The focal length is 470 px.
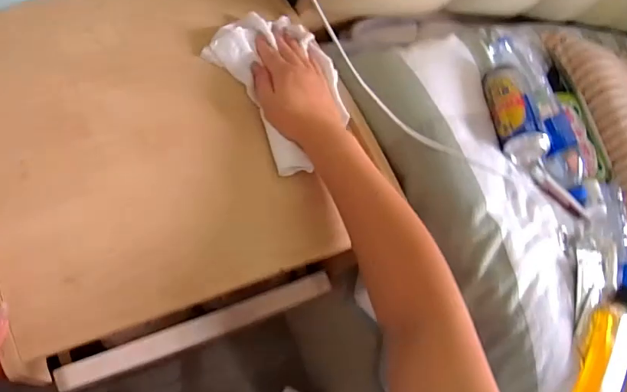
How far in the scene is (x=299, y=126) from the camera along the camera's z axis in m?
0.45

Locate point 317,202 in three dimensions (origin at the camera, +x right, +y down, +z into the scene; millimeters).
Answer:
(4, 6, 455)

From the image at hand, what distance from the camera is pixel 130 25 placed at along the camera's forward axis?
459 millimetres

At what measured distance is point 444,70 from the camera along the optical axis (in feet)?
1.80

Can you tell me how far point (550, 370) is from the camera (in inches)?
18.38

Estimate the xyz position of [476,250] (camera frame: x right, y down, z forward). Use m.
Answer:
(0.176, 0.049, 0.478)

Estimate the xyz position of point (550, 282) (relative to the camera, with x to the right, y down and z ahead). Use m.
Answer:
(0.287, 0.082, 0.501)

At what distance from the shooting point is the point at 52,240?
0.34 meters

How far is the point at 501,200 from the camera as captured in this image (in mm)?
515

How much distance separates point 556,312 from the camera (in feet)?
1.61

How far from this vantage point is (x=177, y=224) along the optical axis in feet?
1.27

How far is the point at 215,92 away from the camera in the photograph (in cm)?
46.1

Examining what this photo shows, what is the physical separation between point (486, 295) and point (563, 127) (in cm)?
28.0
